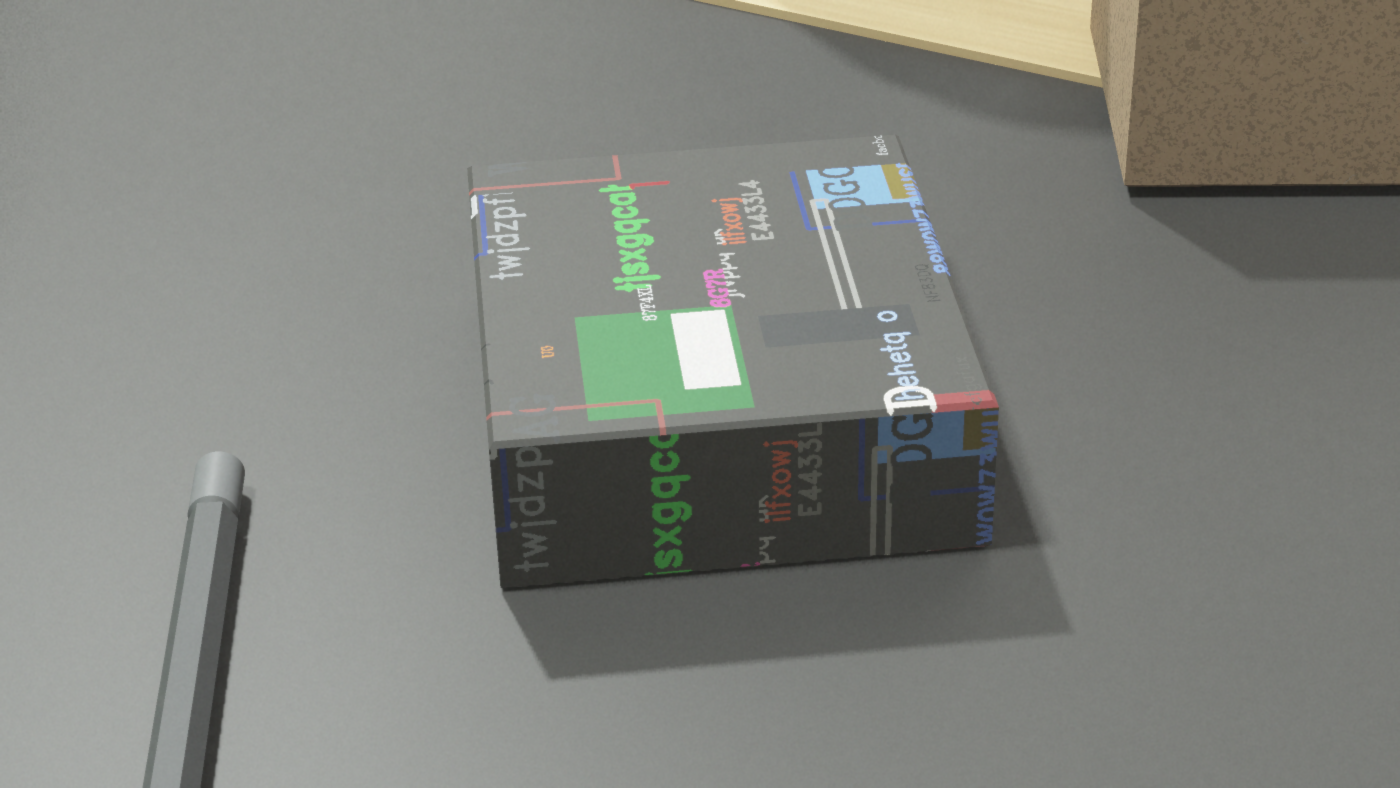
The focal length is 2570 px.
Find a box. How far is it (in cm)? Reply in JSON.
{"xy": [724, 363], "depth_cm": 38.4}
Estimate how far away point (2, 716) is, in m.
0.362
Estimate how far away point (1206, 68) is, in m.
0.459
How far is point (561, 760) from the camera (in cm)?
35.2
